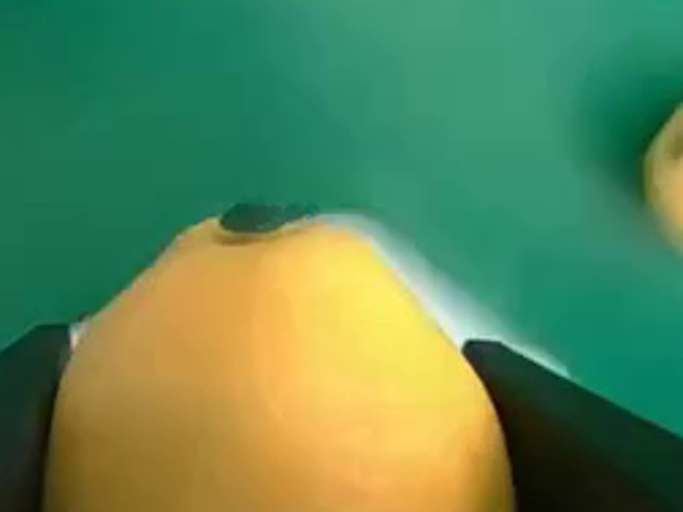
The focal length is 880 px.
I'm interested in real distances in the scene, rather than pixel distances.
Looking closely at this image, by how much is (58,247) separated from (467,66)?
0.378 feet

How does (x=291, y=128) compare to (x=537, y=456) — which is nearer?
(x=537, y=456)

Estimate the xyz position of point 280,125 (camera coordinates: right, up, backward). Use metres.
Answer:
(-0.016, 0.033, -0.223)

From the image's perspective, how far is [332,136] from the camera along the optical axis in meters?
0.229

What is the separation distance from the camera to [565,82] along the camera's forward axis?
243mm

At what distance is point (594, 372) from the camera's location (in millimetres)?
302

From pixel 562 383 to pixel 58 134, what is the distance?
147mm

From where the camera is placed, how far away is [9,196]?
0.685 feet

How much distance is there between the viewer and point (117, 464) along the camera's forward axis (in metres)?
0.075

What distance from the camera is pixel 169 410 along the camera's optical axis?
0.075 m

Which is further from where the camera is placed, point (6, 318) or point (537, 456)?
point (6, 318)

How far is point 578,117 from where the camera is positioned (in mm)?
251

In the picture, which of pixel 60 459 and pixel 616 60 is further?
pixel 616 60

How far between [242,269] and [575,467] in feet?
0.116

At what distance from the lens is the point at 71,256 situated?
0.222 m

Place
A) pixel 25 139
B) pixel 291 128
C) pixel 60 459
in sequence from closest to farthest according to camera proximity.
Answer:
1. pixel 60 459
2. pixel 25 139
3. pixel 291 128

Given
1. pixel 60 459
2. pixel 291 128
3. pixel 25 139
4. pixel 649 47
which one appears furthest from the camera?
pixel 649 47

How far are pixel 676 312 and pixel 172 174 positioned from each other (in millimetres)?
172

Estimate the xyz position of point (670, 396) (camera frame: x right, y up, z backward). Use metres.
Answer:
(0.108, -0.047, -0.318)

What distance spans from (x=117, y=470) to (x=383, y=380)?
24 millimetres

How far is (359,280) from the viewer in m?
0.085

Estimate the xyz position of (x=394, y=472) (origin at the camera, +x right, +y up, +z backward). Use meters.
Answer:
(0.004, -0.018, -0.076)
